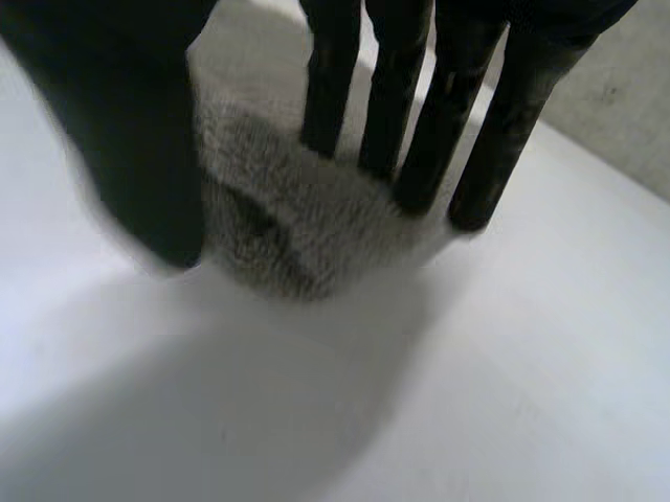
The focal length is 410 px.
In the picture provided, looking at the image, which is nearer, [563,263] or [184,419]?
[184,419]

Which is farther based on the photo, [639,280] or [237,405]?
[639,280]

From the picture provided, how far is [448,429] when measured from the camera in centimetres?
21.0

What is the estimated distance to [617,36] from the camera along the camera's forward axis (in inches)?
20.75

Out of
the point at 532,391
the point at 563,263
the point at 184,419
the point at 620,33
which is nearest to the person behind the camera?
the point at 184,419

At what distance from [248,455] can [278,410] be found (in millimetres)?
24

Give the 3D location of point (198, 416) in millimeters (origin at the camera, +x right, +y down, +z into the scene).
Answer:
(-57, 73, 176)

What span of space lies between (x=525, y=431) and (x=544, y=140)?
441mm

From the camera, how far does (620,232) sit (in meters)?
0.436

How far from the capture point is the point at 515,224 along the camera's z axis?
1.244 feet

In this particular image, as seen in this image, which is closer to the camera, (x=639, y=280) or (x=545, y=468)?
(x=545, y=468)

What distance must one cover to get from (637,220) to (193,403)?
0.515 m

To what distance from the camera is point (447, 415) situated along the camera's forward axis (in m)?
0.215

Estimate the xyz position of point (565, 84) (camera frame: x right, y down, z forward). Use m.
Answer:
(0.330, -0.230, 0.574)

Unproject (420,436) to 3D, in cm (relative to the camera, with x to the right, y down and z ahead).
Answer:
(4.4, 9.3, 20.3)

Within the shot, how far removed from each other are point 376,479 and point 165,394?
0.099 meters

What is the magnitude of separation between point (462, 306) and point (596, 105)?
0.465 meters

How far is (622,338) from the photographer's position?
12.24 inches

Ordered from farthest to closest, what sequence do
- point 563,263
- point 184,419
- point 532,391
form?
point 563,263
point 532,391
point 184,419

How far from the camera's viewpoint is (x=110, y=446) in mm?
158

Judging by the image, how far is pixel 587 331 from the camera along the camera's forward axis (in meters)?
0.305

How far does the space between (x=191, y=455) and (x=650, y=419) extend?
0.280 m

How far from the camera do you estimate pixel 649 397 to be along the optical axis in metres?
0.275
